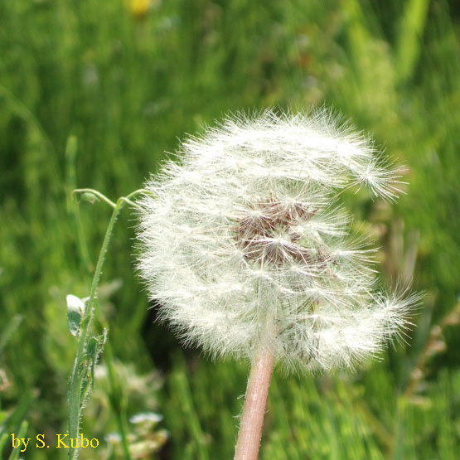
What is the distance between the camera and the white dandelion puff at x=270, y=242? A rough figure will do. 18 cm
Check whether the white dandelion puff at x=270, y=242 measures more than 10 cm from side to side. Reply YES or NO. NO
